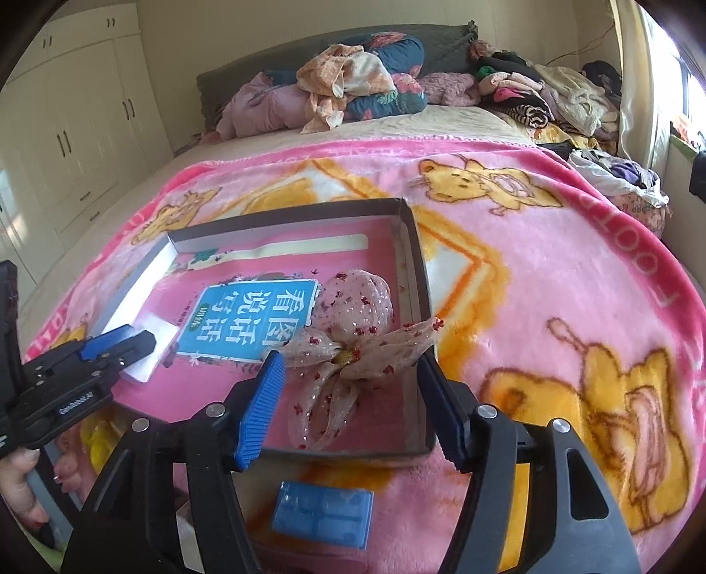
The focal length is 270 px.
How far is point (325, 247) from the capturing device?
0.268 meters

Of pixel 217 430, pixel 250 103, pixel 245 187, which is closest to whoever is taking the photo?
pixel 217 430

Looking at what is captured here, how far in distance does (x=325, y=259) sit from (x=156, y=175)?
1.458m

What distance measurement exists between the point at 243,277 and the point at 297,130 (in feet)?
3.319

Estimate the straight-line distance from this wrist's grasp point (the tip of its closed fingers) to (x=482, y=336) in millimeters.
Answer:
95

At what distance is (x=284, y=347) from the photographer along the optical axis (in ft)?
0.507

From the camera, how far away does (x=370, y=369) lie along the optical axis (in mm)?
129

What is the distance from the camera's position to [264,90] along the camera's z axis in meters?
1.019

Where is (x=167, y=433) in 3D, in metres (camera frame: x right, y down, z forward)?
(-0.057, 0.044, 0.061)

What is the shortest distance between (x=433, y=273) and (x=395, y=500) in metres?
0.173

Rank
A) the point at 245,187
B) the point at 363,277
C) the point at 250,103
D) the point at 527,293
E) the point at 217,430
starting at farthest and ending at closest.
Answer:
the point at 250,103 → the point at 245,187 → the point at 527,293 → the point at 363,277 → the point at 217,430

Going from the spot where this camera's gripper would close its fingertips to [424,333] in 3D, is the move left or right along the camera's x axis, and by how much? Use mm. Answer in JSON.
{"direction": "right", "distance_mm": 34}

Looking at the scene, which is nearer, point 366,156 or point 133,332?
point 133,332

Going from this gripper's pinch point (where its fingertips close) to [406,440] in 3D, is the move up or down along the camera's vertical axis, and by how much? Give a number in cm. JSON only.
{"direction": "down", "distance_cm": 4.4}

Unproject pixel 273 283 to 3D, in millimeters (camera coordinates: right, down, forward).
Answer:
(-69, -5, 237)

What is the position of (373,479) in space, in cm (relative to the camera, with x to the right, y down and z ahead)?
(1.2, 9.9, 11.6)

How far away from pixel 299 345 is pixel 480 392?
110 mm

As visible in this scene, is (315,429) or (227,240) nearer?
(315,429)

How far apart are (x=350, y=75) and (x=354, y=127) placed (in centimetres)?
27.2

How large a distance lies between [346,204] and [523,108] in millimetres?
1332

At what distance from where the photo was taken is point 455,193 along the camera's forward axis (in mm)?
323

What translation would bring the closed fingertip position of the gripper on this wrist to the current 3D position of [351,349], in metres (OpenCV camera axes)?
(0.000, -0.003, 0.019)

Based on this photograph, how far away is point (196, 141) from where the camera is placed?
79.04 inches

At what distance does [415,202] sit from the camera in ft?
1.048

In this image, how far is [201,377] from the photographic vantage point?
172mm

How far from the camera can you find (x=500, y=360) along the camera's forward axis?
15.0cm

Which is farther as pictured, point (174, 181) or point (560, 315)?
point (174, 181)
